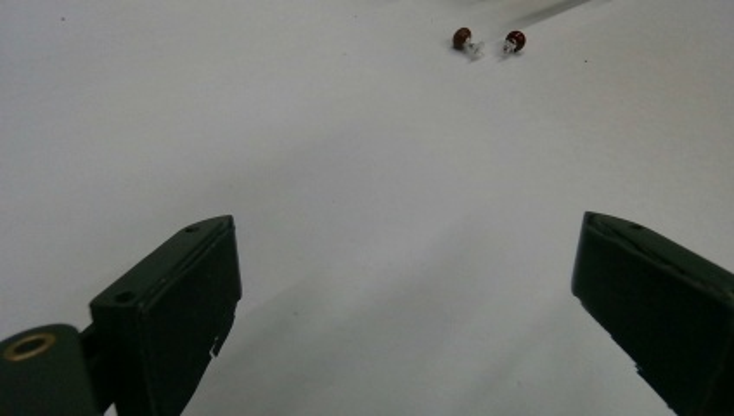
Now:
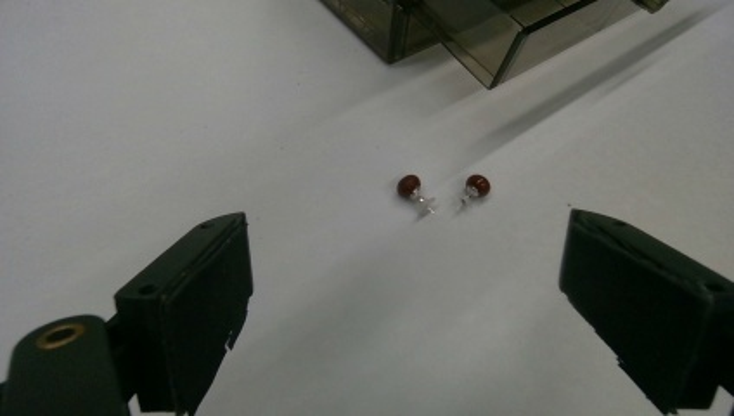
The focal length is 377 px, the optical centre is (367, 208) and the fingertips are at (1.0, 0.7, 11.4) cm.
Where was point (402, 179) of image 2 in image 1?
[456, 32]
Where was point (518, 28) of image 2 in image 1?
out of view
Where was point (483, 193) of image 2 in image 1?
[520, 45]
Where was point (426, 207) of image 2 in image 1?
[476, 52]
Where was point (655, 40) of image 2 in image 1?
out of view
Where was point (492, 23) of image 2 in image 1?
out of view
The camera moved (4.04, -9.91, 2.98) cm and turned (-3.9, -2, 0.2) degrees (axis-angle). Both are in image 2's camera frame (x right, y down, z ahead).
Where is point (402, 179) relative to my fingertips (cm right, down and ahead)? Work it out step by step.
Match in image 1: (456, 32)
Lens distortion: small
Corrected for the turn = (456, 32) rotated by (3.9, 2, -0.2) degrees = (473, -2)
Disparity in y = -2 - 179 = -181 px
Pixels from centre = -2 - 208 = -210 px
Depth = (focal length · move down - pixels from centre · move ahead) / disparity = (377 · (-9.91) - (-210) · 2.98) / (-181) = (-3736.07 - (-625.8)) / (-181) = -3110.27 / (-181) = 17.2 cm
Right of the camera = (x - centre x) · depth / focal length = (402 - 367) · 17.2 / 377 = 1.6 cm
Down from the camera = (y - centre y) · depth / focal length = (179 - 208) · 17.2 / 377 = -1.3 cm
From the fingertips = (right, down, depth) - fingertips = (1.6, -1.3, 17.2) - (1.0, 0.7, 11.4) = (0.6, -2.0, 5.8) cm
Between the fingers? no
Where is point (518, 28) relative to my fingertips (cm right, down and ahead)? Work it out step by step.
Match in image 1: out of view, so can't triangulate
Depth by eye ≈ 14.2 cm
Right of the camera = (x - centre x) · depth / focal length = (518 - 367) · 14.2 / 377 = 5.7 cm
Down from the camera = (y - centre y) · depth / focal length = (28 - 208) · 14.2 / 377 = -6.8 cm
From the fingertips = (right, down, depth) - fingertips = (5.7, -6.8, 14.2) - (1.0, 0.7, 11.4) = (4.7, -7.5, 2.8) cm
Between the fingers? no
